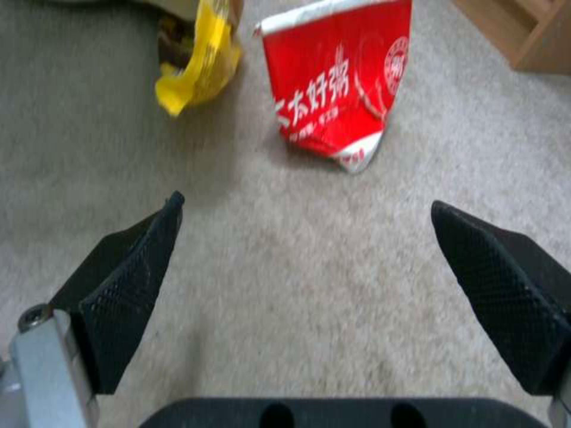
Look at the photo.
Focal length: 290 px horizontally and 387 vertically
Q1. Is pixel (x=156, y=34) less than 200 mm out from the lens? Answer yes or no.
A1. No.

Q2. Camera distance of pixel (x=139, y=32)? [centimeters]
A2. 28.5 cm.

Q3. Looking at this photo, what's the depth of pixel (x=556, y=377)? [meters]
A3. 0.071 m.

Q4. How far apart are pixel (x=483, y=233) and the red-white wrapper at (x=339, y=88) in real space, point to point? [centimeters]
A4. 17.4 cm.

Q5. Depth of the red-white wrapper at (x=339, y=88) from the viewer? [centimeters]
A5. 24.3 cm.

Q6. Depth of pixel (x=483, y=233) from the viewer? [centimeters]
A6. 9.1 cm.

